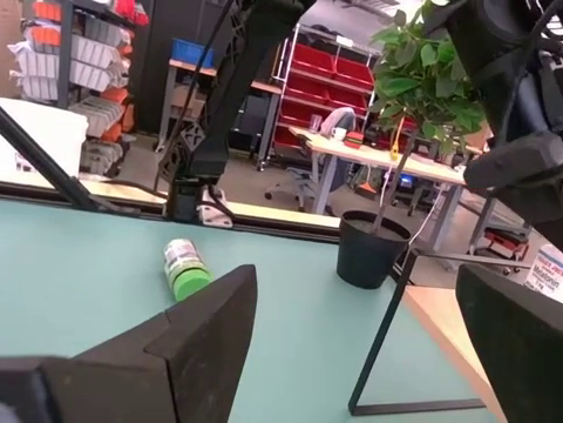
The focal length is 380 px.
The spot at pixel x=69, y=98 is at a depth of 2.337 m.
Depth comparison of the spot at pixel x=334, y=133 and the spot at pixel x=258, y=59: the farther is the spot at pixel x=334, y=133.
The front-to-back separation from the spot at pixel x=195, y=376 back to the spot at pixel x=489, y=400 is 0.147 m.
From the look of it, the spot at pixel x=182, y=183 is 0.641 m from the camera.
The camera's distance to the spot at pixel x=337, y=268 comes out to 0.631 m.
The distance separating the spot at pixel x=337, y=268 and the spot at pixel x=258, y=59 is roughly 0.345 m.
